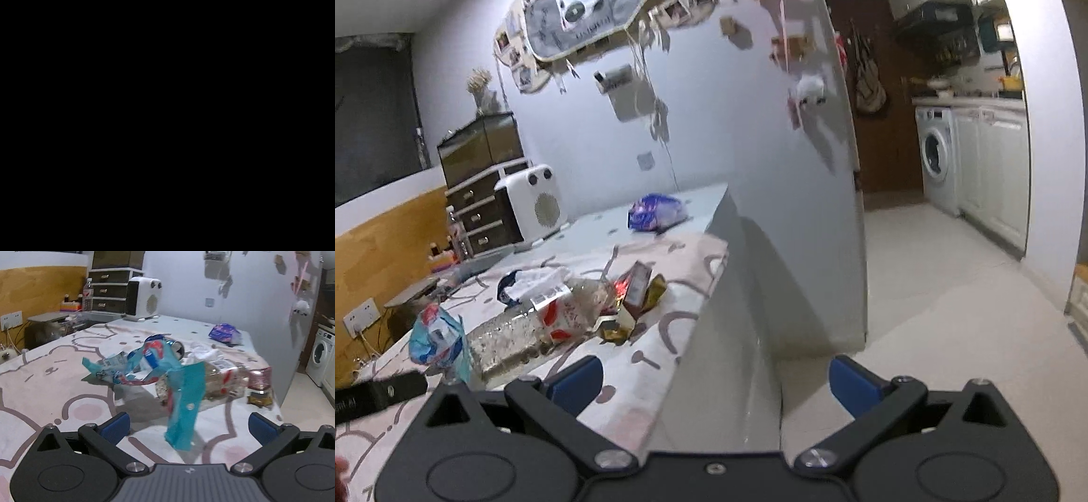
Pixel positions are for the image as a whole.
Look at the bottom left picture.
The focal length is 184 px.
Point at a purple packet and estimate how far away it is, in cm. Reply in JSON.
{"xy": [224, 333], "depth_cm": 73.1}
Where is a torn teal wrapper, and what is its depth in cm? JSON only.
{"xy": [182, 403], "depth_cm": 23.0}
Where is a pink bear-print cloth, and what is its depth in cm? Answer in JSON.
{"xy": [48, 379], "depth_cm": 31.0}
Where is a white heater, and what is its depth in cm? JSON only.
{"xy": [143, 300], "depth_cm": 87.3}
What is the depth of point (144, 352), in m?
0.257
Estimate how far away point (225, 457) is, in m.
0.220
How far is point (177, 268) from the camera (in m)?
1.049
